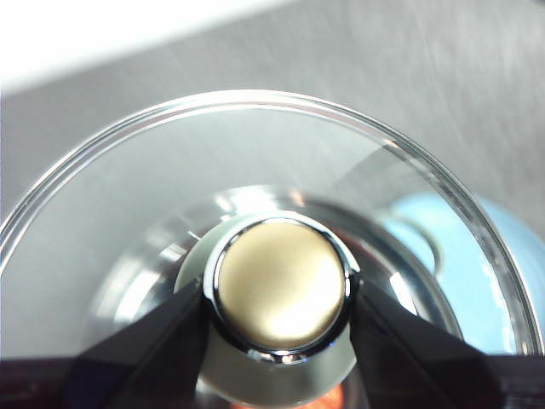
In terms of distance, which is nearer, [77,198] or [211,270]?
[211,270]

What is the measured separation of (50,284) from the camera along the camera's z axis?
0.402m

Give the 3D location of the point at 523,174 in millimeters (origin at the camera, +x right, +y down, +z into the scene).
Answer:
(323, -41, 514)

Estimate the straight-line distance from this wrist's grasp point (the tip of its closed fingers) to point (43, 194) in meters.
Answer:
0.118

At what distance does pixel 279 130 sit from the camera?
21.41 inches

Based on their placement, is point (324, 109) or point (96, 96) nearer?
point (324, 109)

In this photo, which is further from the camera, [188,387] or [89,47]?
[89,47]

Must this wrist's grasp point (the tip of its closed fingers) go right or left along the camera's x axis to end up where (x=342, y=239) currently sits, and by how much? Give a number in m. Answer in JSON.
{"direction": "right", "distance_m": 0.034}

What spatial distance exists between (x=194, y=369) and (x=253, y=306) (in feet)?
0.086

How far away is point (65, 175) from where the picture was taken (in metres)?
0.179

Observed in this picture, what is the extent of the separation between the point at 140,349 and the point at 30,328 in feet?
1.226

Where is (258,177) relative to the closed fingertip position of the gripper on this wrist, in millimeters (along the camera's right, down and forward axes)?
(-26, -62, 358)

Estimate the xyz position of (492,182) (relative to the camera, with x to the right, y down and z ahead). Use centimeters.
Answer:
(27.7, -2.9, 50.4)

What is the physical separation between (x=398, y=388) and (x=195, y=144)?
0.472m

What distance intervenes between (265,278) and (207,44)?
2.073ft

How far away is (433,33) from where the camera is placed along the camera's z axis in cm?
69.5

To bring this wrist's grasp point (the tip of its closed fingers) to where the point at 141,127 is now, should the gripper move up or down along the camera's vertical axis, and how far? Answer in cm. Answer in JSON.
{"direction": "up", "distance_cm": 6.8}

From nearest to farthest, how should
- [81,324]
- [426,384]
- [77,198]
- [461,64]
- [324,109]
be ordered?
[426,384] → [324,109] → [81,324] → [77,198] → [461,64]

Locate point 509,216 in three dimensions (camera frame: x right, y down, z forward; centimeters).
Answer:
(27.7, 1.3, 46.7)

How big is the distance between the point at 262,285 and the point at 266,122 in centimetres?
47.1

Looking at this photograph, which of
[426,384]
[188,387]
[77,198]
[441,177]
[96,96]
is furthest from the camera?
[96,96]

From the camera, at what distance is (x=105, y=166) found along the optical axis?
0.495 meters

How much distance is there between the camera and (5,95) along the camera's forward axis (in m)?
0.563

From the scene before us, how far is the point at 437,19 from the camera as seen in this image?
72.3cm

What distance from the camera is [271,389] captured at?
10.5 centimetres

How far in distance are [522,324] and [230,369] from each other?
12.1 cm

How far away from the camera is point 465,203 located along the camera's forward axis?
0.598 ft
